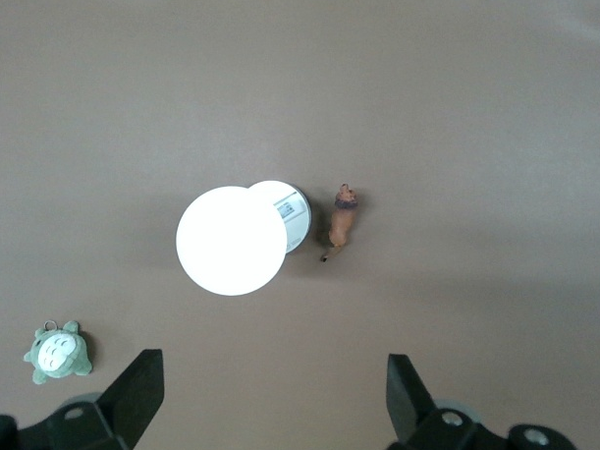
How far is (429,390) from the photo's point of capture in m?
0.616

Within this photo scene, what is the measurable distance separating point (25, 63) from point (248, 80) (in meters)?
0.391

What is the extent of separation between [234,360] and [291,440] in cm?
17.3

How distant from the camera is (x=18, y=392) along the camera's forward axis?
708 millimetres

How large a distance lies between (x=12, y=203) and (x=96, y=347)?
0.974ft

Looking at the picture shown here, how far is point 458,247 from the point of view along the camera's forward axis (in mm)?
592

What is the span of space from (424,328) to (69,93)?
0.709 meters

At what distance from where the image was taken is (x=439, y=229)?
593 mm

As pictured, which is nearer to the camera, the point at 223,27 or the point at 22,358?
the point at 223,27

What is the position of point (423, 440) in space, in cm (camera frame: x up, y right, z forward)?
(-5.4, 3.1, 9.4)

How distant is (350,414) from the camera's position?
0.635 meters

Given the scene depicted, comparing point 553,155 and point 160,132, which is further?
point 160,132

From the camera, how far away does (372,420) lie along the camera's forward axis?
632 mm

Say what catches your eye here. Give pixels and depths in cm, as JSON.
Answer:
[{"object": "grey-green plush", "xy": [59, 352], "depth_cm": 62.7}]

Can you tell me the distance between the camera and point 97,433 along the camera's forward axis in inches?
3.65

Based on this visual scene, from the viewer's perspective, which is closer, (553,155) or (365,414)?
(553,155)

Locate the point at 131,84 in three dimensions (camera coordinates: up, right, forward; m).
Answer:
(0.233, -0.279, 0.629)

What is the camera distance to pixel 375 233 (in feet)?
1.983
